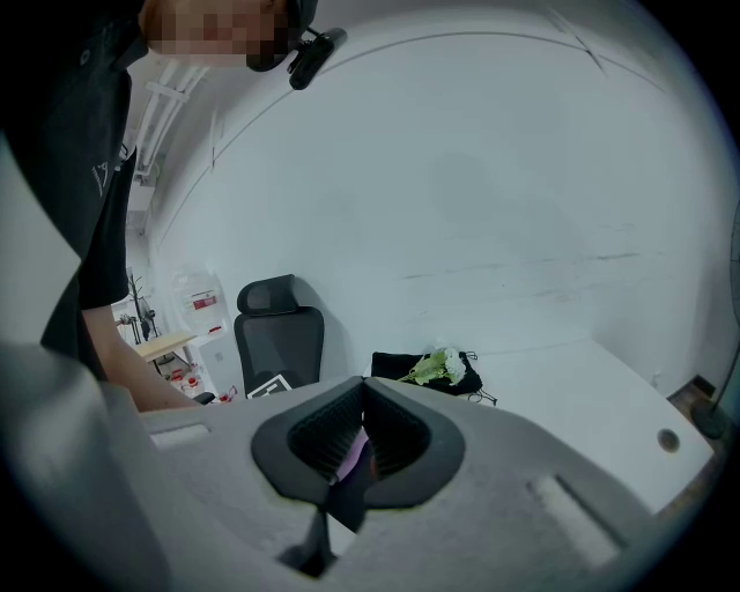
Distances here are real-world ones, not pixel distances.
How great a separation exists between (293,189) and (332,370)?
87.6cm

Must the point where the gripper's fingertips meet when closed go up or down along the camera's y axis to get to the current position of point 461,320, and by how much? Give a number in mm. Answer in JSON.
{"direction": "down", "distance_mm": 39}

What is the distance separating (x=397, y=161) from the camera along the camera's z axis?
1.692 ft

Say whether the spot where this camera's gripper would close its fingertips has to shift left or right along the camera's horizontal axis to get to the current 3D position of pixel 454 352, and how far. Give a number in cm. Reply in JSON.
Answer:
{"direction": "right", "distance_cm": 26.7}

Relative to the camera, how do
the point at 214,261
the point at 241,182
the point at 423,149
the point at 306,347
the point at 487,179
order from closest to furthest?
the point at 487,179 < the point at 423,149 < the point at 306,347 < the point at 241,182 < the point at 214,261

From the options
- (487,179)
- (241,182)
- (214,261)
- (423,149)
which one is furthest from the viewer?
(214,261)

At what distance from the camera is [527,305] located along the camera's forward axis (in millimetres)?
458

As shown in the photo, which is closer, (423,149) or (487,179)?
(487,179)

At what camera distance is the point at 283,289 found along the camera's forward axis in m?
0.707

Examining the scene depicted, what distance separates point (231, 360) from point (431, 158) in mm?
1638

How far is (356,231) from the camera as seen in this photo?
0.625 metres

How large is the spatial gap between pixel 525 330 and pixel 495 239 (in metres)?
0.327

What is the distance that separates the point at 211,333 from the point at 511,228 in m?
1.749

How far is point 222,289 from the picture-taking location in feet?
3.518

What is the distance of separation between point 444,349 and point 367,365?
1.198 feet

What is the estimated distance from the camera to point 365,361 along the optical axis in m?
0.724

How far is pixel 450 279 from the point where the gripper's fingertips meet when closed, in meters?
0.530

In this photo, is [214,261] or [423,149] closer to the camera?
[423,149]

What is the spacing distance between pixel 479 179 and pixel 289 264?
0.823 meters

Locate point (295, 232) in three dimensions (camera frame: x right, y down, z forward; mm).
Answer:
(-314, -274, 727)

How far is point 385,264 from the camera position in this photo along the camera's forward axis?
2.006 ft

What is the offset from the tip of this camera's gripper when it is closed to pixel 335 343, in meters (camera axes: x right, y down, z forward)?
(-0.128, 0.173, 0.659)

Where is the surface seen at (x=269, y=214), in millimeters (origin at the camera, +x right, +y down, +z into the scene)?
(-477, -397, 764)

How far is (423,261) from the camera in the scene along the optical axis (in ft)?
1.842

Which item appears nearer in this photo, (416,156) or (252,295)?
(416,156)

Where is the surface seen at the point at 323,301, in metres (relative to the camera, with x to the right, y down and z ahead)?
(-0.185, 0.031, 0.743)

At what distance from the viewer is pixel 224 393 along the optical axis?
3.076 ft
